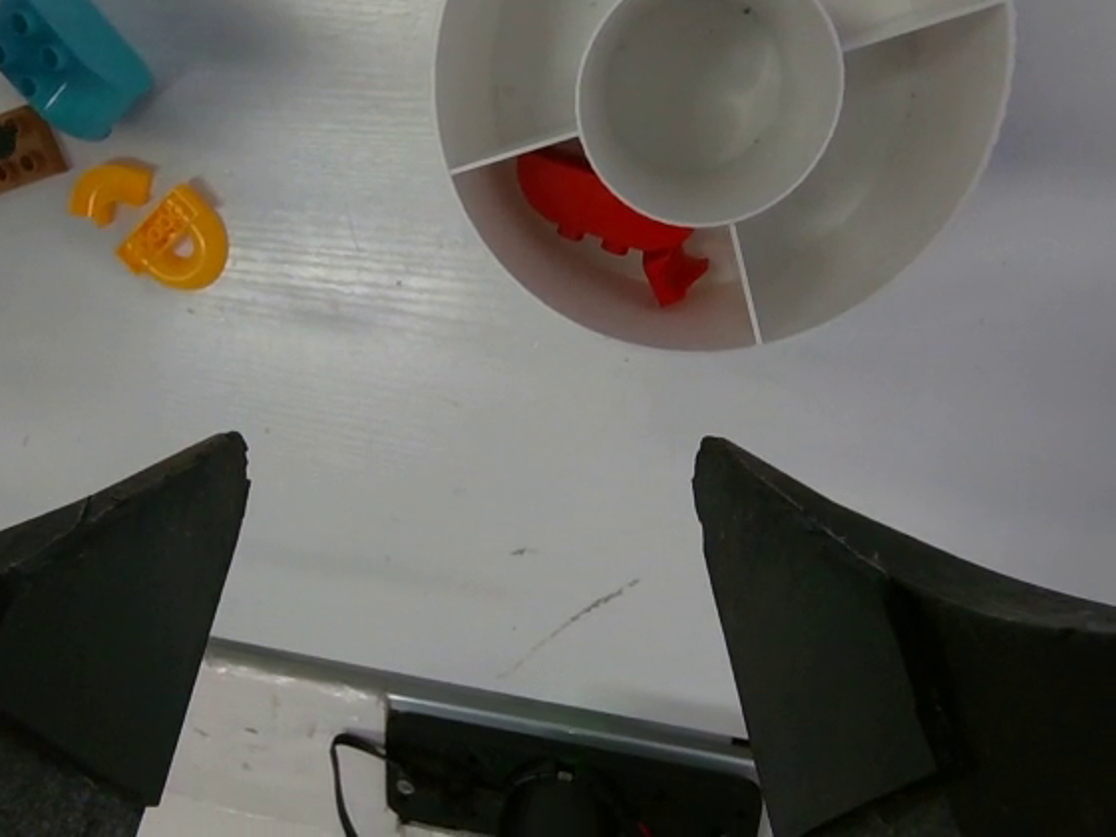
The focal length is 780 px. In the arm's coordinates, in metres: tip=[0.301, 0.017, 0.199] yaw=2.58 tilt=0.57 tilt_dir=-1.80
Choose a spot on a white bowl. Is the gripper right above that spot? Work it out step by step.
White bowl: at (488, 0)
Where the gripper would land: (545, 314)
Offset right in the image ≈ -0.025 m
Offset up in the image ≈ 0.091 m
Image right, in the arm's axes = (cos(yaw), sin(yaw)) = (cos(2.58), sin(2.58)) = (-0.846, 0.533)
Image up, in the arm's axes = (-sin(yaw), cos(yaw)) = (-0.533, -0.846)
Move = offset right × image right + offset up × image up = -0.025 × (-0.846, 0.533) + 0.091 × (-0.533, -0.846) = (-0.027, -0.090) m
Goal = tip + move = (0.301, 0.017) + (-0.027, -0.090) = (0.274, -0.073) m
Length of the move = √((-0.027)² + (-0.090)²) = 0.094 m
Lined up (within 0.02 m)? 0.094 ≥ 0.02, so no
